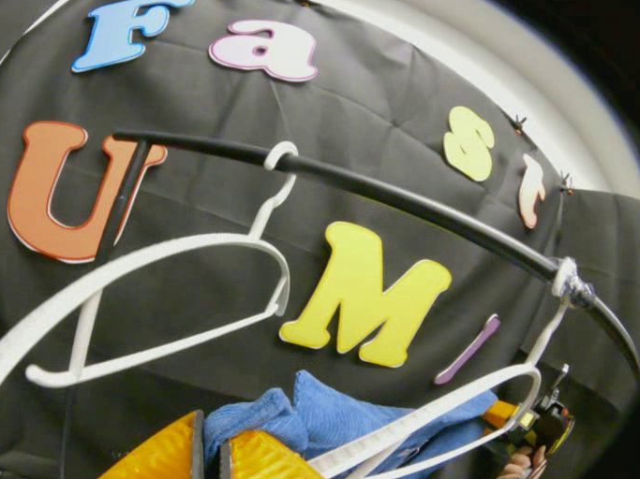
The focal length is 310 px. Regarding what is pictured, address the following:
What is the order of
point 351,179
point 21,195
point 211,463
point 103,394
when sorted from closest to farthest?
point 211,463 < point 351,179 < point 21,195 < point 103,394

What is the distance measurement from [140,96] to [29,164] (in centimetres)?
24.4

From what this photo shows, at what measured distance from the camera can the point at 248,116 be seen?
486 mm

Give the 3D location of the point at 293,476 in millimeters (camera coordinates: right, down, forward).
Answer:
(1, 88, 70)

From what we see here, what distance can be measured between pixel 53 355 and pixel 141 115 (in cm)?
54.4

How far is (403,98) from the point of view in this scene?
620 millimetres

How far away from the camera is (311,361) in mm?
531

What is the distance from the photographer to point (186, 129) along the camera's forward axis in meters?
0.45

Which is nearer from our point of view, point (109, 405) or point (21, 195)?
point (21, 195)

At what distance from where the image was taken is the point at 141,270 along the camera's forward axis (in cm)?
41.2

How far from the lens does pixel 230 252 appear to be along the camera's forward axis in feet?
1.55

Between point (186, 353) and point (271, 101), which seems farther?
point (271, 101)

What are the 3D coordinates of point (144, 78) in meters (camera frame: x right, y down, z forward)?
(-0.274, -0.358, 0.408)

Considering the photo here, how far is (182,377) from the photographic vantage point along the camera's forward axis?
439mm

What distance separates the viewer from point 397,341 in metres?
0.60

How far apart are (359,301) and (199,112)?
48.1cm

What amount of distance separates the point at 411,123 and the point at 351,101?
15.4cm

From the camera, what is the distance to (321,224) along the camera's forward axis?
1.755 ft

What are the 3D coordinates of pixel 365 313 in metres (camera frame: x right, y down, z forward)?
(0.095, 0.156, 0.560)

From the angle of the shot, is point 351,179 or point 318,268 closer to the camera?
point 351,179

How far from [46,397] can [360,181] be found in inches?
29.41

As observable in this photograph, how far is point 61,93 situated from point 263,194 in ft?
1.50

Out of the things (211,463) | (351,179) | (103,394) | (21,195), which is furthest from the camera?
(103,394)
